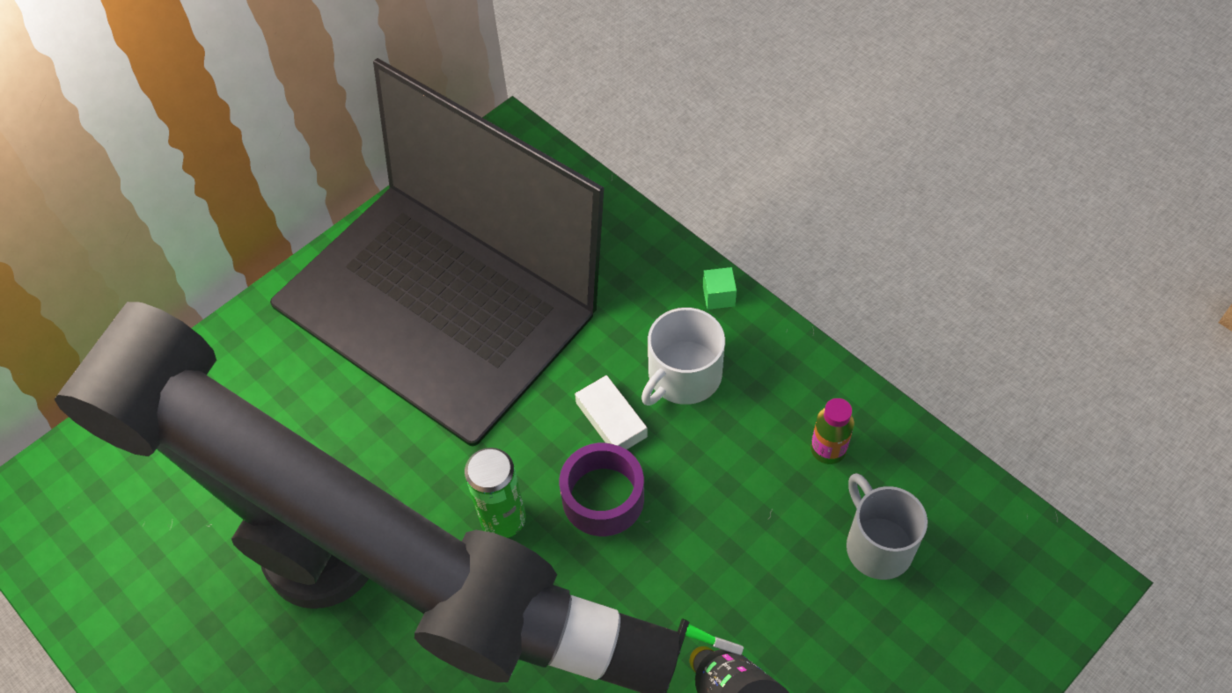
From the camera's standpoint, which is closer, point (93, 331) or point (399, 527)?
point (399, 527)

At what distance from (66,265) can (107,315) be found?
0.360 ft

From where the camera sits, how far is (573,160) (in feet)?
5.493

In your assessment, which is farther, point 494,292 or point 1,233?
point 494,292

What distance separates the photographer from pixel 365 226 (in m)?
1.610

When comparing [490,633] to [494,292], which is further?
[494,292]

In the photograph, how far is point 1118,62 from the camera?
285.4cm

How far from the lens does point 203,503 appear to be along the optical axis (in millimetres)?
1415

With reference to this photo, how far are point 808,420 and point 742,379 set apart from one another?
0.317 ft

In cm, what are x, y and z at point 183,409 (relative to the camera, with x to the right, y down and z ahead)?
(-39.0, 5.7, 107.9)

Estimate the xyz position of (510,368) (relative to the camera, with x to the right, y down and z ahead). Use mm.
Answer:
(-130, 27, 1485)

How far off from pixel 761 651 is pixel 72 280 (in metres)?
0.893

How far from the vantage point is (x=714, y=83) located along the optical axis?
2.861 m

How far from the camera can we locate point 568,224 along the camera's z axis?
1435 millimetres

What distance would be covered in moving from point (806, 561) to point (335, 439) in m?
0.580

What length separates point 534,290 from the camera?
5.069 feet

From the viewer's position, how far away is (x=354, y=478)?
110.9cm
